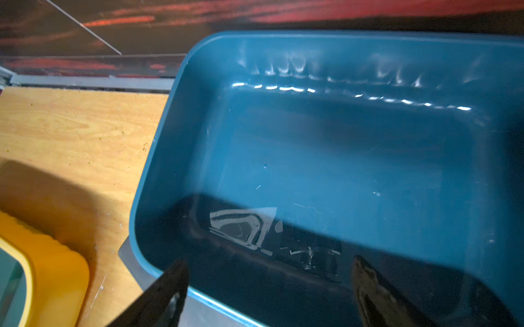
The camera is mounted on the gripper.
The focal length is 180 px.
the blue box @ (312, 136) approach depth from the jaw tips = 15.8 centimeters
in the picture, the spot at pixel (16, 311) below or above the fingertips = Below
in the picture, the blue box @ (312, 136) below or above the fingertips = Above
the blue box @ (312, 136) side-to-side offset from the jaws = Right: 5.4 centimeters
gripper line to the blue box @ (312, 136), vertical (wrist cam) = Up: 1.2 centimeters
